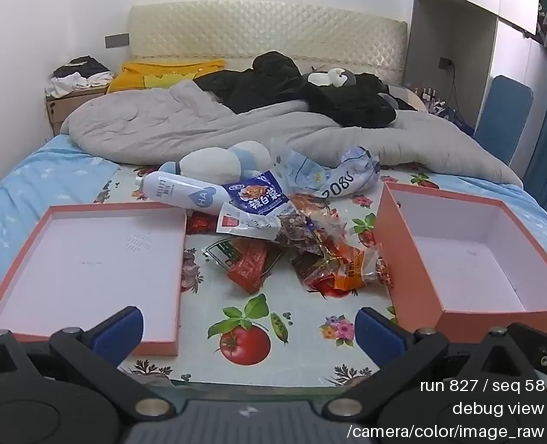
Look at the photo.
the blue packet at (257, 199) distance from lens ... 618 millimeters
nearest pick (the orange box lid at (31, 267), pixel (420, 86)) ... the orange box lid at (31, 267)
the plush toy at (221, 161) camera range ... 659 millimeters
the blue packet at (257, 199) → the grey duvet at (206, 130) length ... 366 millimeters
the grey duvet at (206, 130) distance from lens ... 875 millimeters
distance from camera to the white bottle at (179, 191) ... 588 millimeters
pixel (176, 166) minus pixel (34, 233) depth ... 145 millimeters
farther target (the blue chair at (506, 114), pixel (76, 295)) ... the blue chair at (506, 114)
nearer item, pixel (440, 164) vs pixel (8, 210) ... pixel (8, 210)
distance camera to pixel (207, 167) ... 644 millimeters
